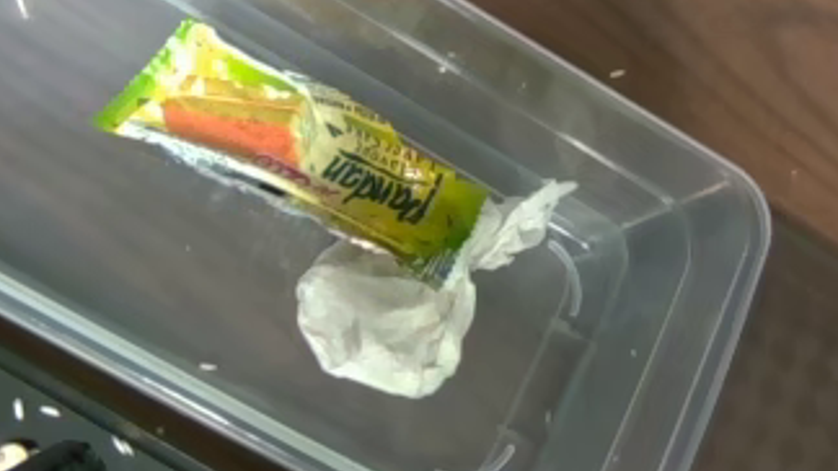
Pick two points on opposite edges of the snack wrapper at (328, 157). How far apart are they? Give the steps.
Physical span ≈ 13.4 cm
Edge pixels: (144, 71), (474, 227)
Apparent span = √((474 - 144)² + (227 - 71)²) = 365 px
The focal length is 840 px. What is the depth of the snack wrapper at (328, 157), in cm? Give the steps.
Distance from the camera = focal length × physical span / apparent span = 840 × 13.4 / 365 = 30.8 cm
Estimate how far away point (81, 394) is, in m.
0.286
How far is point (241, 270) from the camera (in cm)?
30.6
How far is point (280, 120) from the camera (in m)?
0.301
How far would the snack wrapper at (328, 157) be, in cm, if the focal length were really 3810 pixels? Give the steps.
Distance from the camera = focal length × physical span / apparent span = 3810 × 13.4 / 365 = 139.9 cm
